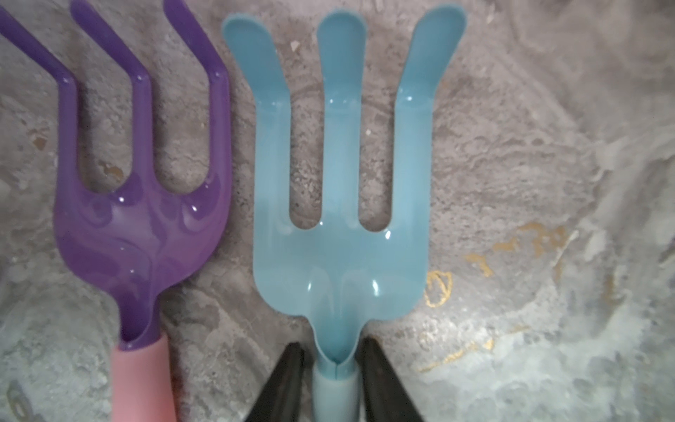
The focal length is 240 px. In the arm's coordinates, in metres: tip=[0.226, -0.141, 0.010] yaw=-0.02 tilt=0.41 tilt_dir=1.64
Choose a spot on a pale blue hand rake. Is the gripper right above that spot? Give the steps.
Pale blue hand rake: pixel (336, 273)
Spot straight below the gripper: (332, 349)
Gap right in the picture ≈ 0.001 m
Gap up in the picture ≈ 0.030 m
Picture right, in the arm's axes = (cos(yaw), sin(yaw)) = (cos(-0.02), sin(-0.02)) = (1.000, -0.020)
Picture up, in the arm's axes = (-sin(yaw), cos(yaw)) = (0.020, 1.000)
Move = gap right × picture right + gap up × picture up = 0.001 × (1.000, -0.020) + 0.030 × (0.020, 1.000) = (0.002, 0.030) m
Target = tip + move = (0.226, -0.141) + (0.002, 0.030) = (0.228, -0.111) m
Distance to move = √(0.002² + 0.030²) = 0.030 m
Lined up (within 0.02 m)? 0.030 ≥ 0.02, so no
